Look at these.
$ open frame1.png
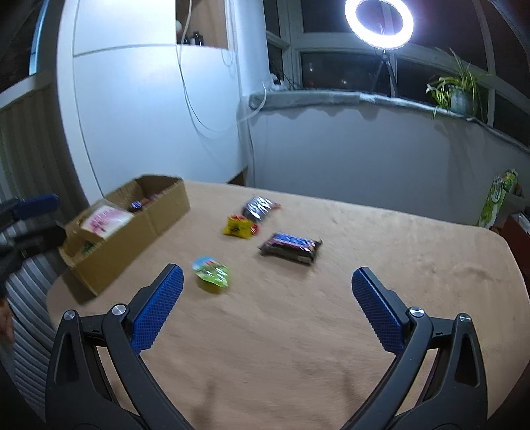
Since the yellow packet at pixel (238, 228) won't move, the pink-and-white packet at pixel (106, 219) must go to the right in the image to meet it.
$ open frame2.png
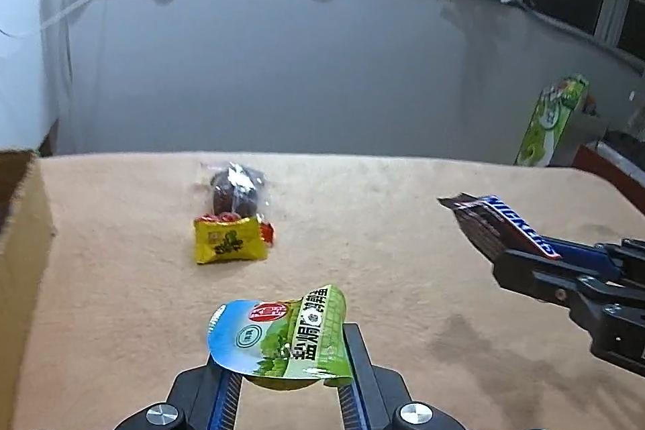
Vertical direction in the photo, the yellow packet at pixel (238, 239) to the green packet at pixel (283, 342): down.
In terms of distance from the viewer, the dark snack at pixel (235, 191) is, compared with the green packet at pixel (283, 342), farther.
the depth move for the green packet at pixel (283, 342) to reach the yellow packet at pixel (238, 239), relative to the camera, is farther
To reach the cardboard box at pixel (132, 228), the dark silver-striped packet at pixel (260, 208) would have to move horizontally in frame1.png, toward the left.
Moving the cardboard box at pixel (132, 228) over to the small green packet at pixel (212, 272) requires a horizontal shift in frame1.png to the right.
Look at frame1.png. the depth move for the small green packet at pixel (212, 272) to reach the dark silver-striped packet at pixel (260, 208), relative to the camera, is farther
